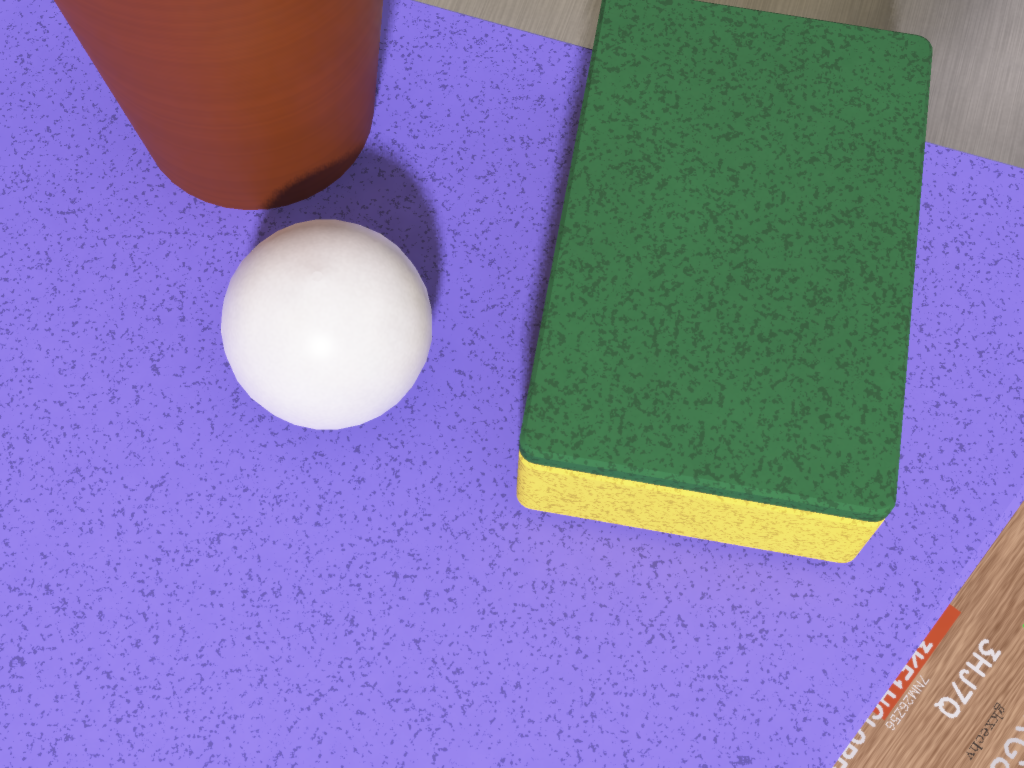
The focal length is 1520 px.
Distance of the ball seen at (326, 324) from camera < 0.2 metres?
no
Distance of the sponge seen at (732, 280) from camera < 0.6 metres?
yes
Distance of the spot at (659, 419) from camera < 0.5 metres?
yes
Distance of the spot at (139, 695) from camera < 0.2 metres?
no
